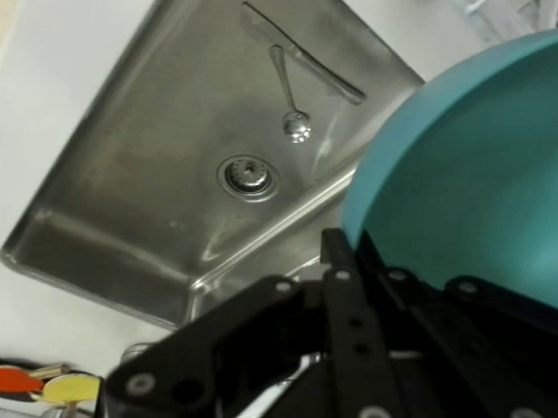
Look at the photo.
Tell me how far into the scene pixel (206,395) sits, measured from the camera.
8.5 centimetres
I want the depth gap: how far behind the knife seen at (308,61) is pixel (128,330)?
31.4 centimetres
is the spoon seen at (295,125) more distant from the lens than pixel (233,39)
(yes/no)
yes
